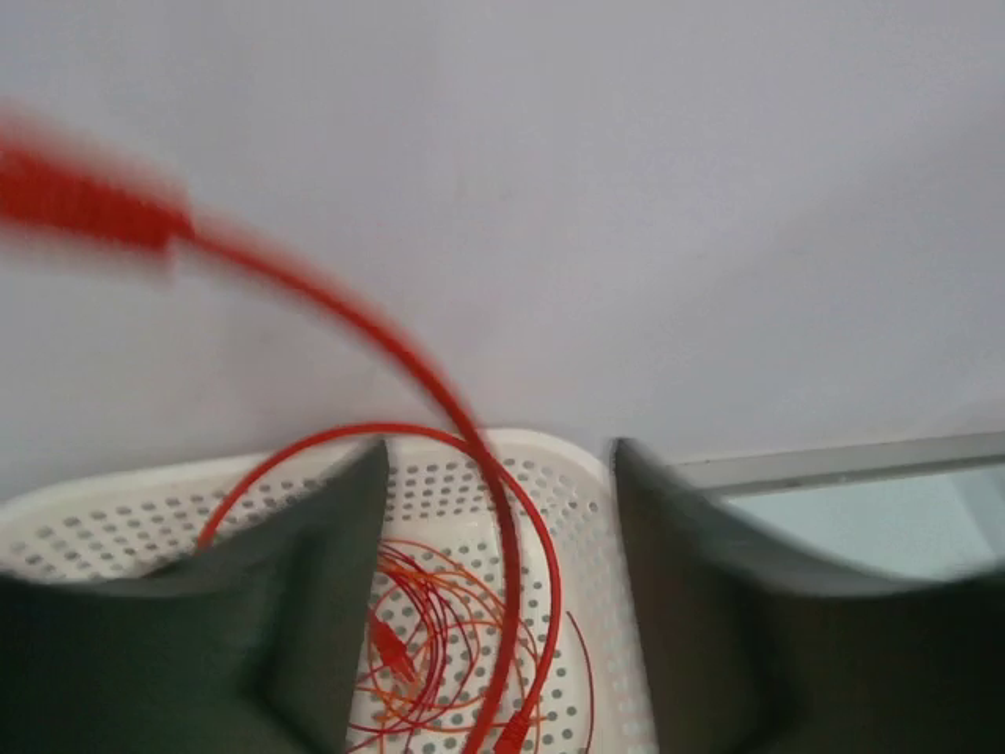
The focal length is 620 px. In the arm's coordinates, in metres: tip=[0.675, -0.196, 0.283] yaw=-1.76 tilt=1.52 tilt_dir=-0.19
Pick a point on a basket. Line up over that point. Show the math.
Basket: at (102, 527)
Where the gripper would land: (431, 670)
Offset right in the image ≈ -0.176 m
Offset up in the image ≈ 0.051 m
Image right, in the arm's axes = (cos(yaw), sin(yaw)) = (cos(-1.76), sin(-1.76)) = (-0.188, -0.982)
Image up, in the arm's axes = (-sin(yaw), cos(yaw)) = (0.982, -0.188)
Move = offset right · image right + offset up · image up = -0.176 · (-0.188, -0.982) + 0.051 · (0.982, -0.188) = (0.083, 0.163) m
Target = tip + move = (0.675, -0.196) + (0.083, 0.163) = (0.758, -0.033) m
Length of the move = √(0.083² + 0.163²) = 0.183 m
Lined up already (within 0.02 m)? 0.183 ≥ 0.02, so no
